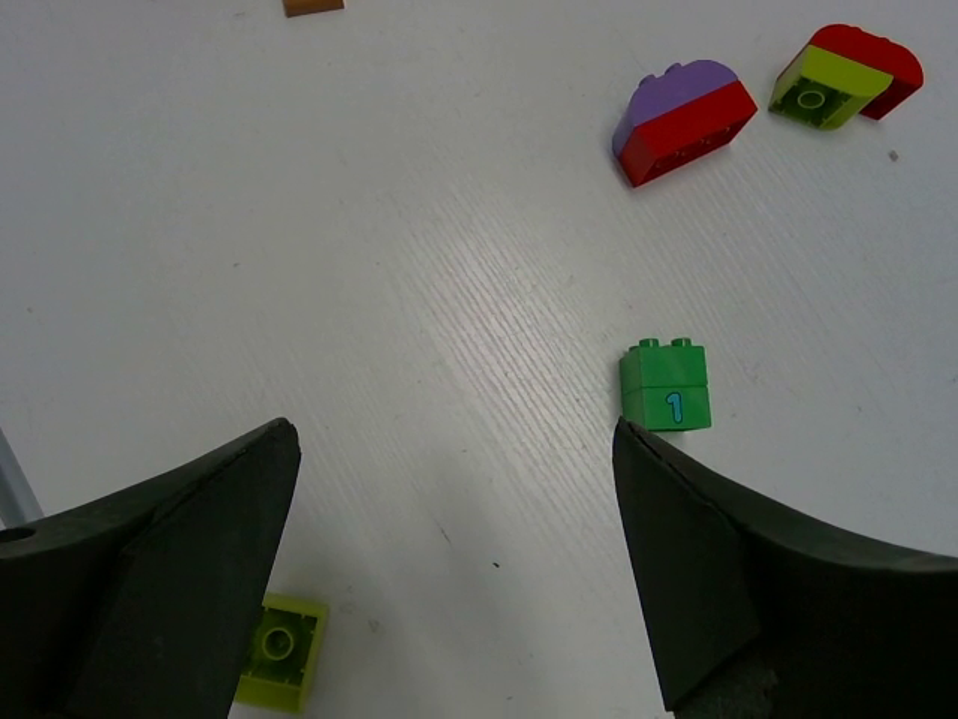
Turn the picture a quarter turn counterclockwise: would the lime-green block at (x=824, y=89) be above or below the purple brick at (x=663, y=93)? above
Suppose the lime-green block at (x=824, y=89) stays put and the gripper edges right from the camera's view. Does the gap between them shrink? yes
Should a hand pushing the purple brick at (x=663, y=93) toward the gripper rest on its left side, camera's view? no
